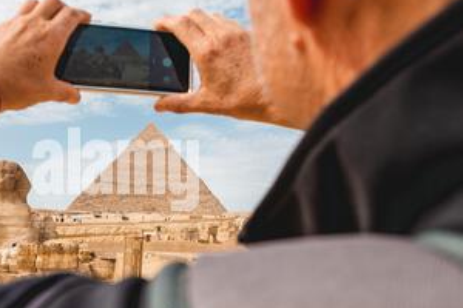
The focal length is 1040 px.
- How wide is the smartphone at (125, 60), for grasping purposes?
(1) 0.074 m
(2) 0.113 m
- 1
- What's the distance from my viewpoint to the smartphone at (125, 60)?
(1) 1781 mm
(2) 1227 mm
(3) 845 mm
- 2
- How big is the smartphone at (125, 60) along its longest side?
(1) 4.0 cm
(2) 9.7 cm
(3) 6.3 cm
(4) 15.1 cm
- 4
